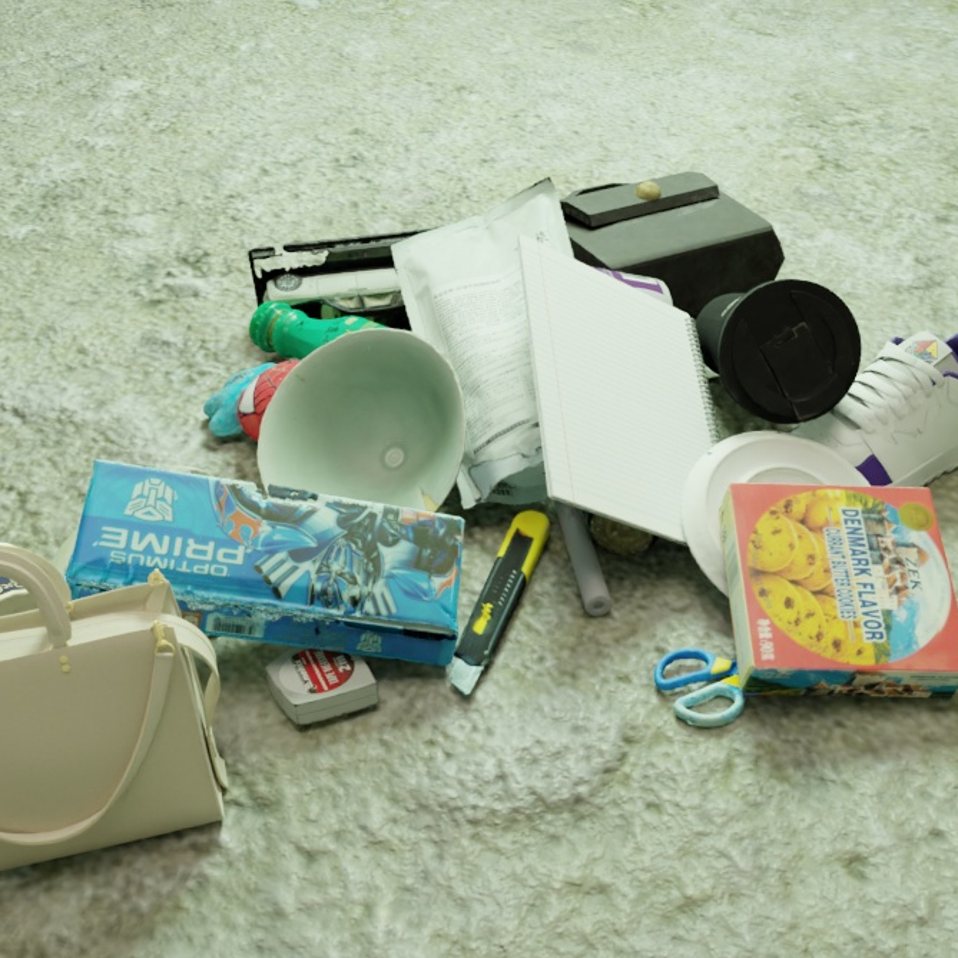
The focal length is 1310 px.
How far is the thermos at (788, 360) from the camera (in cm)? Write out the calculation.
Edge pixels: (701, 351), (861, 351)
Physical size across the view: about 12.8 cm
Apparent size = 861 - 701 = 160 px
Distance = focal length * physical size / apparent size = 1310 * 12.8 / 160 = 104.8 cm
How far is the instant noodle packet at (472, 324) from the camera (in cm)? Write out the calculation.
Edge pixels: (472, 217), (543, 501)
Physical size across the view: about 23.0 cm
Apparent size = sqrt((543 - 472)^2 + (501 - 217)^2) = 293 px
Distance = focal length * physical size / apparent size = 1310 * 23.0 / 293 = 102.8 cm
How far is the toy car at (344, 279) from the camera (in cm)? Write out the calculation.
Edge pixels: (247, 259), (396, 278)
Physical size across the view: about 13.8 cm
Apparent size = sqrt((396 - 247)^2 + (278 - 259)^2) = 150 px
Distance = focal length * physical size / apparent size = 1310 * 13.8 / 150 = 120.5 cm
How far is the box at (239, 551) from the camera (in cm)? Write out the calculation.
Edge pixels: (75, 536), (458, 591)
Physical size across the view: about 24.8 cm
Apparent size = sqrt((458 - 75)^2 + (591 - 536)^2) = 387 px
Distance = focal length * physical size / apparent size = 1310 * 24.8 / 387 = 83.9 cm
